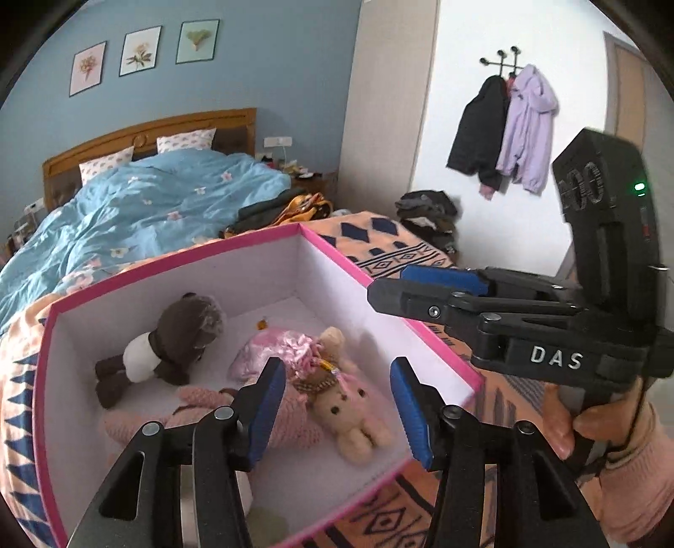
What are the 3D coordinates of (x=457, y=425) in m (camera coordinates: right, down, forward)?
(0.037, 0.040, 0.068)

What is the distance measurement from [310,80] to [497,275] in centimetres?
225.9

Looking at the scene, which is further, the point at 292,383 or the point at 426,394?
the point at 292,383

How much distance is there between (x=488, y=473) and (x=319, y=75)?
95.53 inches

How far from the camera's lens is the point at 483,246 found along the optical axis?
1.361 meters

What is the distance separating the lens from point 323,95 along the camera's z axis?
5.533 ft

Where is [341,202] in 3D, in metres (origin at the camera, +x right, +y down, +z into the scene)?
(0.014, -0.893, 2.341)

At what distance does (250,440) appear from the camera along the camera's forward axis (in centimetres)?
6.7

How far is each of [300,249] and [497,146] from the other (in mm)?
1295

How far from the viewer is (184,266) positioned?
213mm

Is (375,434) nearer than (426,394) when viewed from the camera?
No

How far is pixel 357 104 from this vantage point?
68.23 inches

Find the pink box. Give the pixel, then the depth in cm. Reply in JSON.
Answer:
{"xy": [349, 269], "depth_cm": 22.8}

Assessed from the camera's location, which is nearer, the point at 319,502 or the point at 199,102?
the point at 319,502

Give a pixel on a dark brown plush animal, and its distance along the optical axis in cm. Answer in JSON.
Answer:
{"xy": [168, 345], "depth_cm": 18.6}

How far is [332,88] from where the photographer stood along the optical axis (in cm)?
167.0

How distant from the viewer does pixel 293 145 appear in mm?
1864

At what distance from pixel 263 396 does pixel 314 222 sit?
0.476 meters

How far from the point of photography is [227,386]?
0.734 feet
